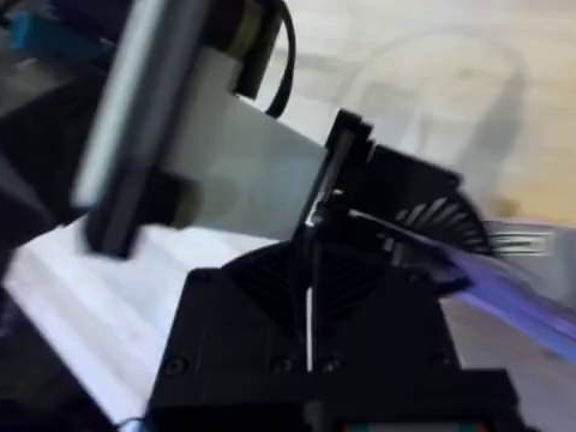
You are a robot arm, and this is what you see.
Q1. need distance the pouch located at x=564, y=318 to the spot at pixel x=435, y=100
Use mm. Roughly is fine. Spell it out.
A1. two hundred twenty-four millimetres

Q2. need distance the spot at pixel x=474, y=61 to the spot at pixel x=543, y=253
Use mm. Roughly is fine. Spell it out.
A2. one hundred eighty-nine millimetres

Q3. need distance the spot at pixel x=405, y=244 to the spot at pixel x=539, y=349
Use mm. Roughly is fine. Spell it out.
A3. one hundred forty-six millimetres

Q4. need distance the spot at pixel x=468, y=183 to the spot at pixel x=54, y=285
Use mm. Roughly is fine. Spell it out.
A4. six hundred twenty-five millimetres

